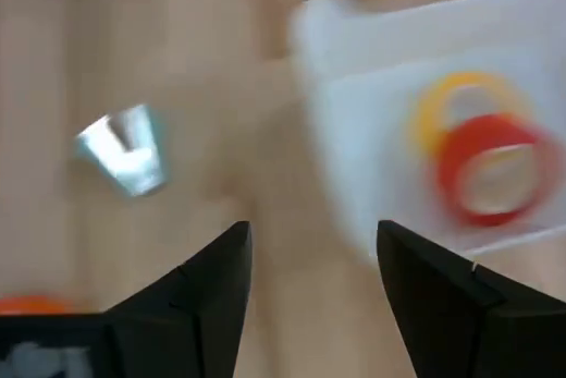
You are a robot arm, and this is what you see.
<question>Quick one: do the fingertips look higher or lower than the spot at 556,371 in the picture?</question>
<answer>In the picture, the fingertips appear higher than the spot at 556,371.</answer>
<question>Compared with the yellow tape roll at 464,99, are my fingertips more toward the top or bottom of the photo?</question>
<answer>The fingertips are closer to the bottom edge than the yellow tape roll at 464,99.</answer>
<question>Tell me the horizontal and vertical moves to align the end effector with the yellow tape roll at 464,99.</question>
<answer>Needs 102 mm right and 25 mm up to point at the yellow tape roll at 464,99.</answer>
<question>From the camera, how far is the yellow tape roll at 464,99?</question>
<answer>227 mm from the camera.</answer>
